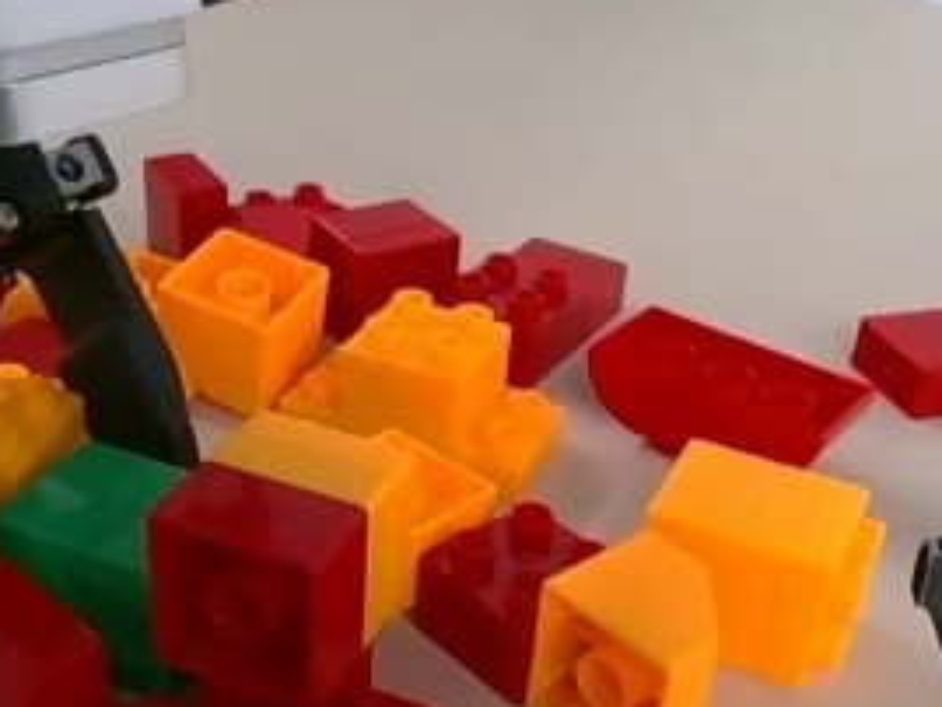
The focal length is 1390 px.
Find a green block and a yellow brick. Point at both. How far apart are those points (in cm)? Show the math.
Green block: pixel (71, 526), depth ≈ 24.6 cm
Yellow brick: pixel (786, 537), depth ≈ 25.3 cm
Gap across the image ≈ 12.9 cm
Depth gap = 25.3 - 24.6 = 0.7 cm
Distance = sqrt(gap across the image^2 + depth gap^2) = sqrt(12.9^2 + 0.7^2) = 12.9 cm
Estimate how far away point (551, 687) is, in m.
0.245
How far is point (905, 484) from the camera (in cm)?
32.6
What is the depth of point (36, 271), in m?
0.279
